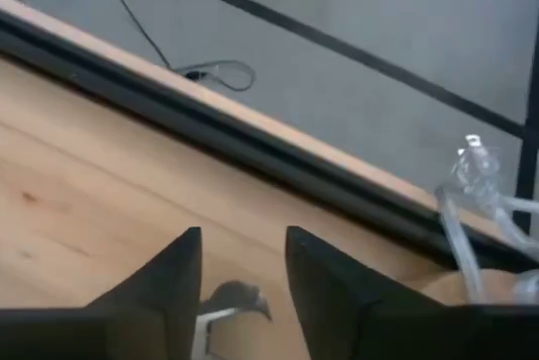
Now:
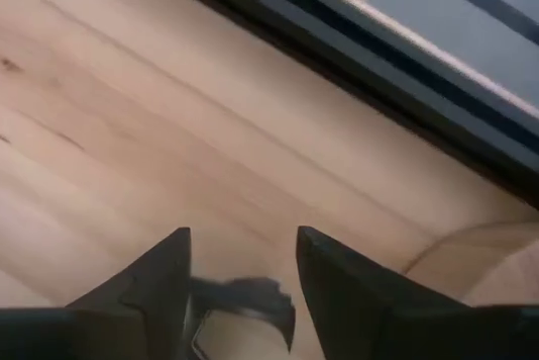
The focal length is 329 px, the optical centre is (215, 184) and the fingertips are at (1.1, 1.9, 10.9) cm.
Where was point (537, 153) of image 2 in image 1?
[420, 225]
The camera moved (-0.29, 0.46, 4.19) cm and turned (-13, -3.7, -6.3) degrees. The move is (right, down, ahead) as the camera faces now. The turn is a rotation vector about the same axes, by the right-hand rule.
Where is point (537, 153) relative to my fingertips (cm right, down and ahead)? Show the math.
In image 1: (420, 225)
Lens distortion: small
Without the rotation = (420, 225) rotated by (13, 3.7, 6.3) degrees = (447, 175)
Parallax in x = 447 - 537 = -90 px
Pixels from centre = 447 - 215 = 232 px
Depth = (focal length · move right - pixels from centre · move ahead) / parallax = (329 · (-0.29) - 232 · 4.19) / (-90) = (-95.41 - 972.08) / (-90) = -1067.49 / (-90) = 11.9 cm
Right of the camera ≈ 11.8 cm
Down from the camera ≈ -1.1 cm
From the fingertips = (right, down, depth) - fingertips = (11.8, -1.1, 11.9) - (1.1, 1.9, 10.9) = (10.7, -3.0, 1.0) cm
Between the fingers? no
